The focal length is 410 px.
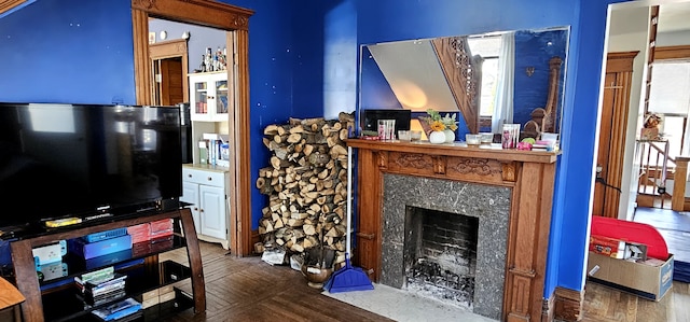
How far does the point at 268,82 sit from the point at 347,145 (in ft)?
3.63

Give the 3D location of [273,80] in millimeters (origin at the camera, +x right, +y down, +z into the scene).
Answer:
(-673, -759, 3832)

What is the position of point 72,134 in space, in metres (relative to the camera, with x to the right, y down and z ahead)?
(-1.49, -0.15, 2.23)

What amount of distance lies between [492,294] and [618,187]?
2.32 m

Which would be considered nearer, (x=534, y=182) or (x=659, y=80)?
(x=534, y=182)

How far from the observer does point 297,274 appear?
3.46 m

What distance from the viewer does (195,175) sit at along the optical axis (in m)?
4.07

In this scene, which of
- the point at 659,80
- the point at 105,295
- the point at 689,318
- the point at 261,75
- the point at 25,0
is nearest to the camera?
the point at 25,0

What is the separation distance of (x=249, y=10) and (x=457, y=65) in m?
1.86

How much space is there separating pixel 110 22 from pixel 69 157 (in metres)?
0.98

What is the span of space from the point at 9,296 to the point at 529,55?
292cm

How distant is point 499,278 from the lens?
269cm

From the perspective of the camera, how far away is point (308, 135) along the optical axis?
351cm

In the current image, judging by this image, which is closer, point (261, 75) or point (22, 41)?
point (22, 41)

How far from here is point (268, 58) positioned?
3777 millimetres

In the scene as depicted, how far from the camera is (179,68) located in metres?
5.24

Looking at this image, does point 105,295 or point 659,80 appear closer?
point 105,295

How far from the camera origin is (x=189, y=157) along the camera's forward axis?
3.90 metres

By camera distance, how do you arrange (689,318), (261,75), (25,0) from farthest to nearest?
(261,75)
(689,318)
(25,0)

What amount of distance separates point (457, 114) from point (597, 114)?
33.4 inches

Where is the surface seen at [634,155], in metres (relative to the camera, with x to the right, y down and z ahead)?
(2.86, -0.05, 4.03)

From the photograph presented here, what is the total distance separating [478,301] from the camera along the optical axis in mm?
2779

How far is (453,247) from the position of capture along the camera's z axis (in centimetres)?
304
